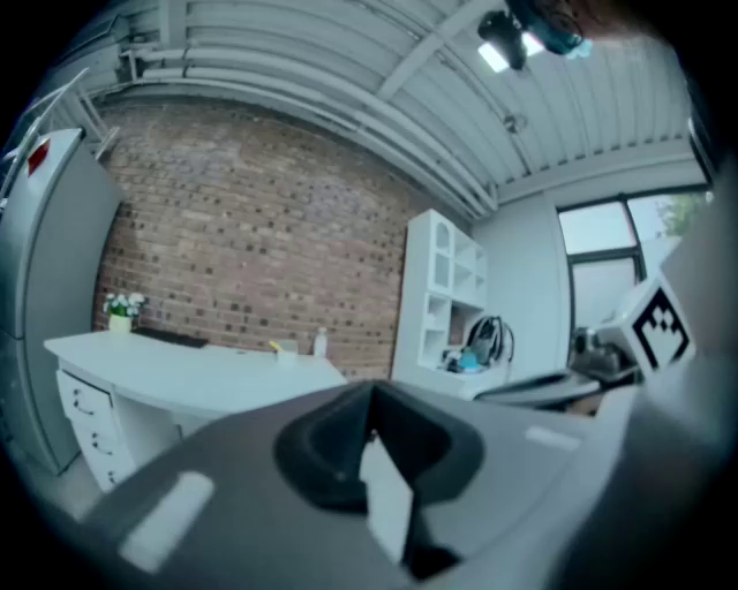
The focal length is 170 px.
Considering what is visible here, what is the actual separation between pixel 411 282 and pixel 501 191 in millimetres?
1951

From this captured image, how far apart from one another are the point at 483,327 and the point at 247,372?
1.483 meters

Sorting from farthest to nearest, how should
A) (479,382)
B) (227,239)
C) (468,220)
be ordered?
(468,220) → (479,382) → (227,239)

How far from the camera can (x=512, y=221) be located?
5.411ft

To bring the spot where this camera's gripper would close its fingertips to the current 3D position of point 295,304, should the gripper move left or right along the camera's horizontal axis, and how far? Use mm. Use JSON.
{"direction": "left", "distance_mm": 452}

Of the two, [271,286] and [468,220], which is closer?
[271,286]

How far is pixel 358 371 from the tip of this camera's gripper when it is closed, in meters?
1.185

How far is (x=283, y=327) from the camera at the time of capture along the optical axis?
94.7cm

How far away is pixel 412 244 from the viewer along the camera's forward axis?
1345 millimetres

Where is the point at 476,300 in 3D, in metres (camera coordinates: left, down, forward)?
(-1.094, 0.053, 1.617)

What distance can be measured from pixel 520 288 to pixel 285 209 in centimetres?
223.7

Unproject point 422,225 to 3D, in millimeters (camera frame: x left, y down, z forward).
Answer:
(-415, -551, 1284)

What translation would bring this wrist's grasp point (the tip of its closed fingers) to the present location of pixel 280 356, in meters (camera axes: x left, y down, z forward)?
(0.430, 0.239, 0.636)

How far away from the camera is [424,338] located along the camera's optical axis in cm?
134.3

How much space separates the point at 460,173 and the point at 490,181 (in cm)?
79.7

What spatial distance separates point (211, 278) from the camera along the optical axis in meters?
0.751

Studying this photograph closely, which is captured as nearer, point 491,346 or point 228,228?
point 228,228

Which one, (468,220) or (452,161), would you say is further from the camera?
(468,220)

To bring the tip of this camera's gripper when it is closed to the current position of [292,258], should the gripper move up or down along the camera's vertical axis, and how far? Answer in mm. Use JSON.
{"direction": "up", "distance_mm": 275}

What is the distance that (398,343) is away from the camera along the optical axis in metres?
1.274

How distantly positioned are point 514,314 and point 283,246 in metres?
2.160

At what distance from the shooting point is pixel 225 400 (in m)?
0.347

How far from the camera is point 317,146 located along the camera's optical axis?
108.0cm

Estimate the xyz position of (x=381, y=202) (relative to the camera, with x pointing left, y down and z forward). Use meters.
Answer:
(-0.095, -0.786, 1.363)

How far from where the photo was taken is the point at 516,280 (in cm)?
155.0

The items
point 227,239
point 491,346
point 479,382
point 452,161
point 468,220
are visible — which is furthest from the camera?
point 468,220

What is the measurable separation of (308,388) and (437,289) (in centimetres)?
101.2
